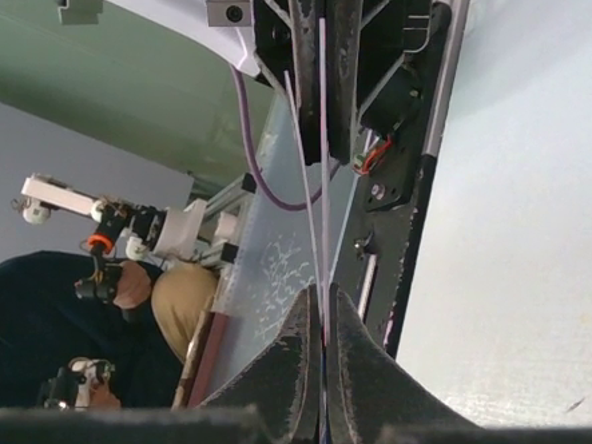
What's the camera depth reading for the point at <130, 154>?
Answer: About 225.6 centimetres.
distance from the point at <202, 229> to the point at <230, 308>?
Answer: About 36.5 centimetres.
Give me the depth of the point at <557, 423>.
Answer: About 27.4 centimetres.
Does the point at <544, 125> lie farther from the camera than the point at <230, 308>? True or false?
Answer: False.
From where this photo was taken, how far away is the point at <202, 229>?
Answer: About 119.2 centimetres.
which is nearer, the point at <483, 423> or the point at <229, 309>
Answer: The point at <483, 423>.
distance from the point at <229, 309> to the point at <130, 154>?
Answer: About 154.1 centimetres.
